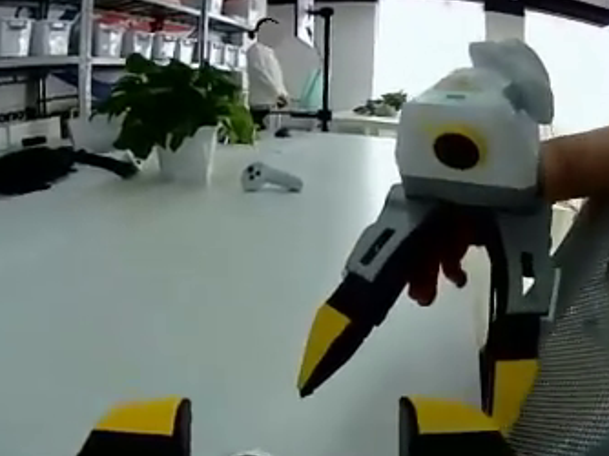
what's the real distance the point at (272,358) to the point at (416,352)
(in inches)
I get 4.8 in.
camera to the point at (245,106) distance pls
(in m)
About 0.849 m from the camera.
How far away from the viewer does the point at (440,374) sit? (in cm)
That's 27.9 cm.
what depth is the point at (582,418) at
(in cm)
Looks like 17.2 cm.
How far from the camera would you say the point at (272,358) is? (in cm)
29.9 cm from the camera.
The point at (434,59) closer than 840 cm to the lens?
yep
